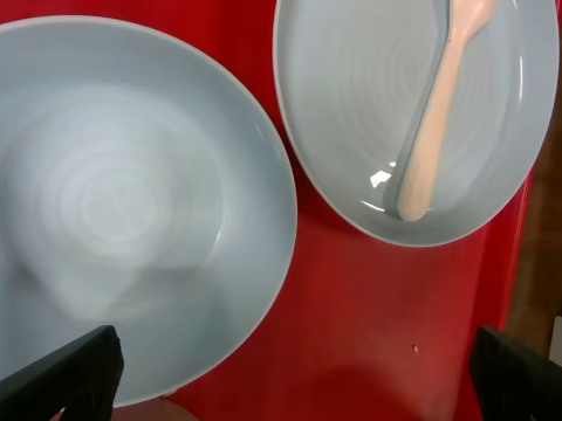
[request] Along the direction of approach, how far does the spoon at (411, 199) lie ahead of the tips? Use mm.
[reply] 123 millimetres
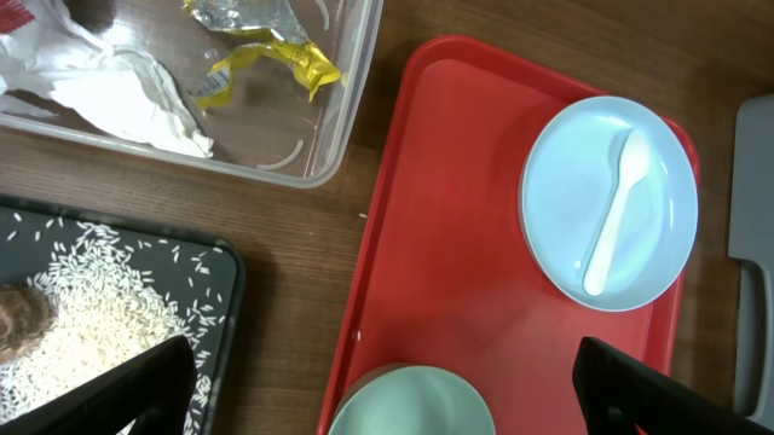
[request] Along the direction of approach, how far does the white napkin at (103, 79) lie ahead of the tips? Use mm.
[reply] 180 millimetres
